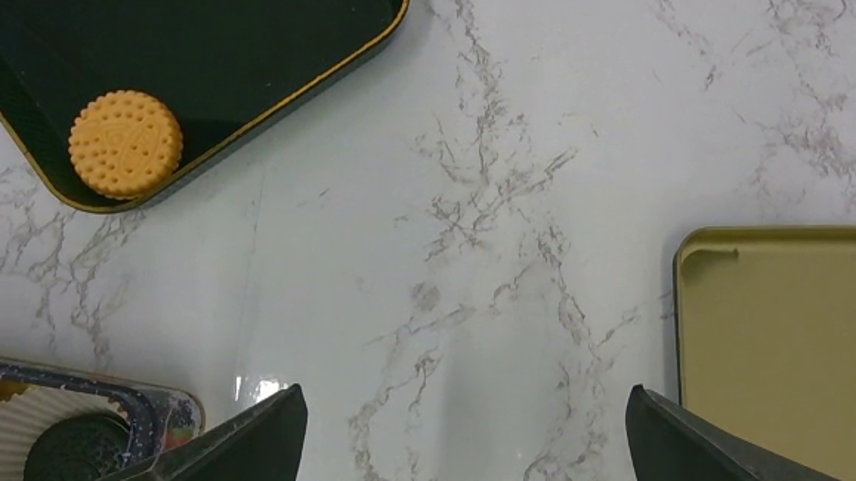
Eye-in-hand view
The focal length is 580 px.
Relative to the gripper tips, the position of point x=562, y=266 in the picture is higher.
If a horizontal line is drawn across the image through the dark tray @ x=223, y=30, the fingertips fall below it.
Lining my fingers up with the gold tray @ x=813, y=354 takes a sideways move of 15.7 centimeters right.
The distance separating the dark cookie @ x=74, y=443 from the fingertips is 18.1 centimeters.
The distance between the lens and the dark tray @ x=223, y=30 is 27.1 centimeters.
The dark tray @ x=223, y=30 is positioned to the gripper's left.
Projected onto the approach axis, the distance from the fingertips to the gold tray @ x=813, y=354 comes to 7.5 centimeters.
